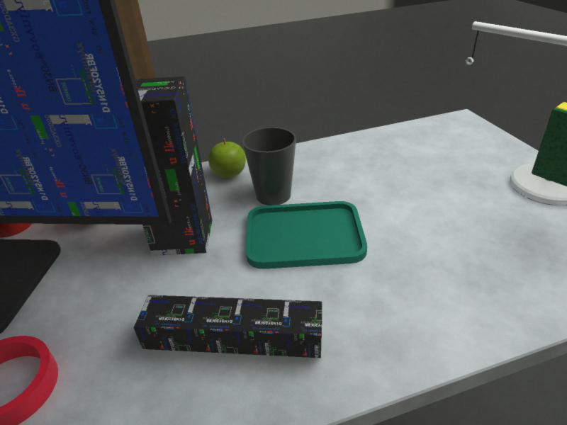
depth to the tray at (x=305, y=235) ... 0.601 m
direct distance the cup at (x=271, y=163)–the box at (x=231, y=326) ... 0.254 m
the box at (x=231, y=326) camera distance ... 0.439 m
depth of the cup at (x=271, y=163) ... 0.611 m
